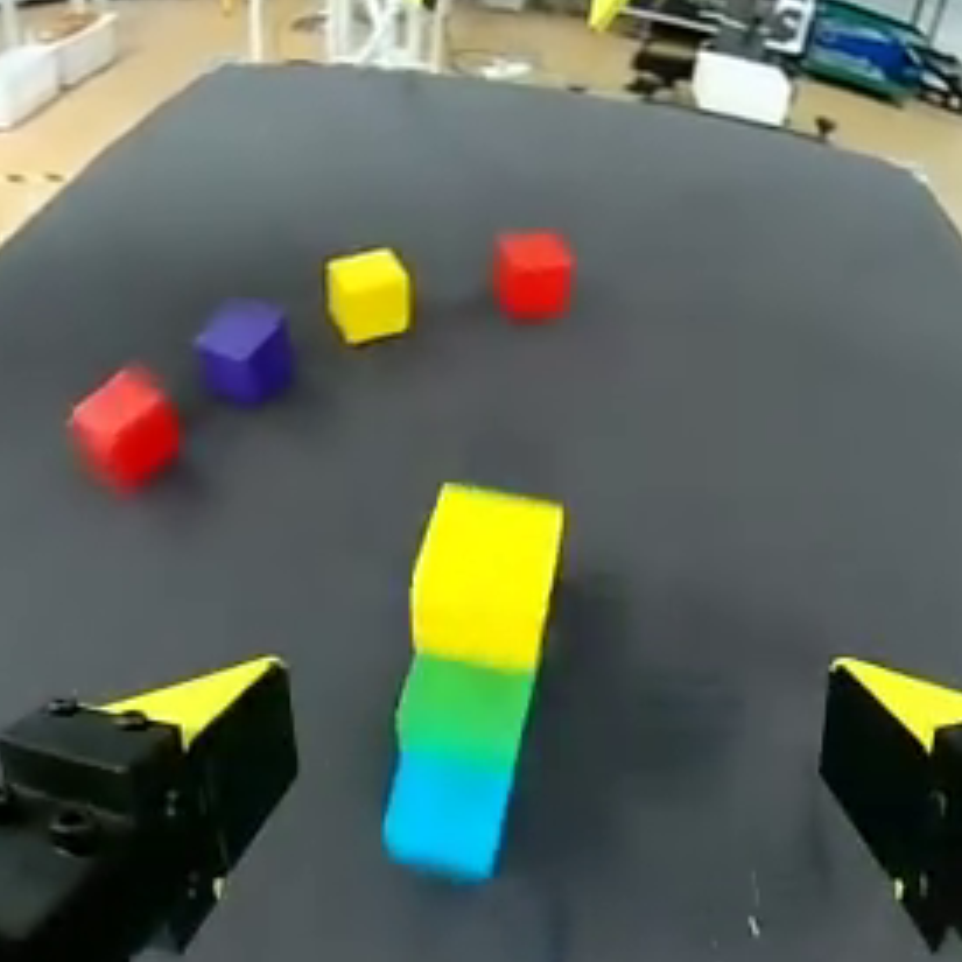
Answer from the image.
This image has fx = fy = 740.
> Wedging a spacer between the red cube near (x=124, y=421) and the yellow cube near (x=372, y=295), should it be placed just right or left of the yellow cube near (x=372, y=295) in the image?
left
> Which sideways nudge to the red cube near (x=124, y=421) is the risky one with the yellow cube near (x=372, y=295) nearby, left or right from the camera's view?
right
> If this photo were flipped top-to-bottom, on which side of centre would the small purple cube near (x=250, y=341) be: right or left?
left
